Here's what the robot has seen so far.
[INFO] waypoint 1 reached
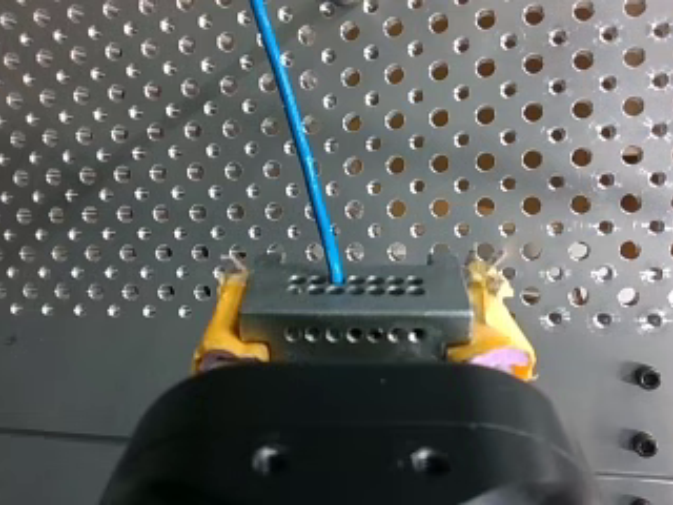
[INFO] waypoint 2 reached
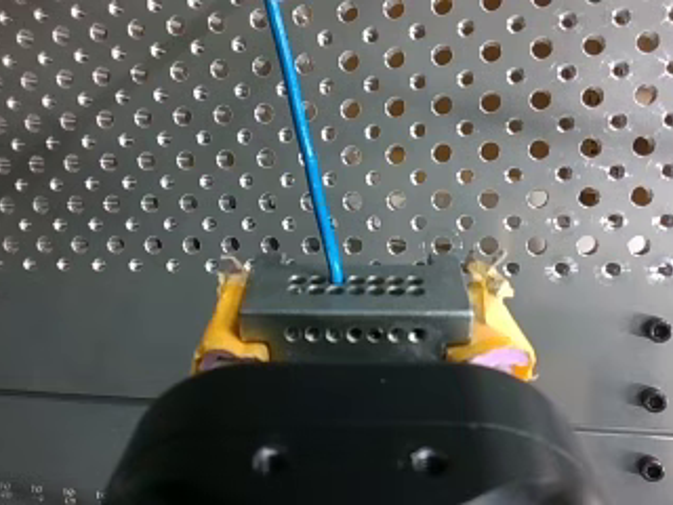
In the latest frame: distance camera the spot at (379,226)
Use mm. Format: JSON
{"answer_mm": 284}
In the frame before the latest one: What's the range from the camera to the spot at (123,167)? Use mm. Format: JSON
{"answer_mm": 324}
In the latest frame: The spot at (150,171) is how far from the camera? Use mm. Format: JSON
{"answer_mm": 305}
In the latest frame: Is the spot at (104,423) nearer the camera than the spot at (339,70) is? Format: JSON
{"answer": false}
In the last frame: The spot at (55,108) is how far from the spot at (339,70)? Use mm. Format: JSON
{"answer_mm": 143}
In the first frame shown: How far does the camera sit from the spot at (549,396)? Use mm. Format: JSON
{"answer_mm": 282}
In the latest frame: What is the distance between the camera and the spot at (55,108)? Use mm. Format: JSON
{"answer_mm": 312}
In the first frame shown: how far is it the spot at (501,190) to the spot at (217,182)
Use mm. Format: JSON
{"answer_mm": 136}
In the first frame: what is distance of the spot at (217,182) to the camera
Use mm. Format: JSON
{"answer_mm": 311}
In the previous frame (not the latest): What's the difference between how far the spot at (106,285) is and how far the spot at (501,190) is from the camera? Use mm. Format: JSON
{"answer_mm": 55}
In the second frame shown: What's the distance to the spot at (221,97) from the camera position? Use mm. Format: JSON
{"answer_mm": 291}
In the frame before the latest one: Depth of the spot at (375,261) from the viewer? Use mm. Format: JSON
{"answer_mm": 298}
